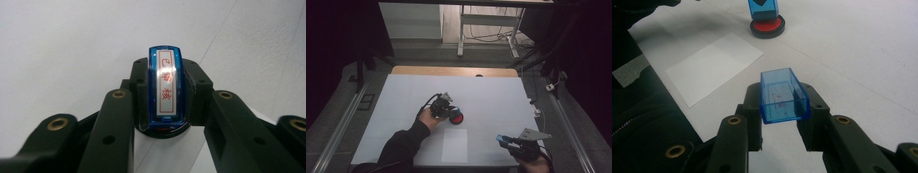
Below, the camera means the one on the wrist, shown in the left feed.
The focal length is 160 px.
[request] For this image, determine the depth of the translucent blue plastic stamp @ (165,88). (in cm)
[reply] 9.8
[request] Estimate the distance from the camera to the spot at (67,70). (in cm)
[reply] 15.5
[request] Check whether the distance from the camera to the spot at (88,24) exceeds 30 cm. Yes or no?
[reply] No.
[request] how much behind the spot at (87,146) is the spot at (62,70)
(in cm)
[reply] 10.3
[request] Distance of the spot at (48,28) from camera < 23 cm? Yes or no?
[reply] Yes.
[request] What is the distance between the camera and the spot at (41,73) in cm?
[reply] 15.0
[request] At what distance from the camera does the spot at (295,92) appear in cm?
[reply] 17.6
